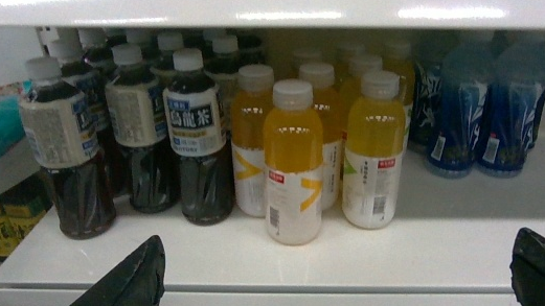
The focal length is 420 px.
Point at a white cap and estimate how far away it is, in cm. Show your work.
Location: (293, 95)
Edges: (273, 95), (312, 95)
Size in the image = 312 - 273 = 39 px
True size ≈ 3.8 cm
Distance from the camera = focal length · true size / size in the image = 420 · 3.8 / 39 = 40.9 cm
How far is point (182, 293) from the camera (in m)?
0.430
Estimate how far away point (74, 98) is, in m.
0.428
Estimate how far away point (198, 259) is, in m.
0.463
